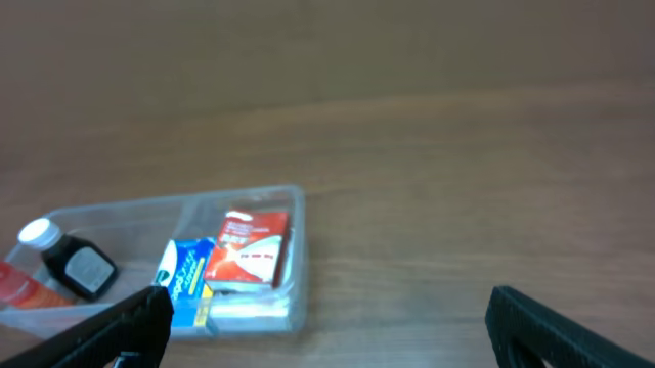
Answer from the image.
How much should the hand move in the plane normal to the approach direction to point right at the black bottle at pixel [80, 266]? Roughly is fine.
285 millimetres left and 176 millimetres down.
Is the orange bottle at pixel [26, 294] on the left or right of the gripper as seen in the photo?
Left.
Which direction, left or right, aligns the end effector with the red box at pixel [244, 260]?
Left.
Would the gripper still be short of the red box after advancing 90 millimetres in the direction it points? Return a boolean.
True
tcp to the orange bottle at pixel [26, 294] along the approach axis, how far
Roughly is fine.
~182 millimetres.
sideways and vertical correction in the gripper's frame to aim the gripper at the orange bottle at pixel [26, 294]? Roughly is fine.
304 millimetres left and 171 millimetres down.
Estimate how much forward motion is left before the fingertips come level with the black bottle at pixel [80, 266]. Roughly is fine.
~233 millimetres.
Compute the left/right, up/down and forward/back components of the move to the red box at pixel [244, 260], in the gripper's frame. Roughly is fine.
81 millimetres left, 135 millimetres down and 195 millimetres forward.
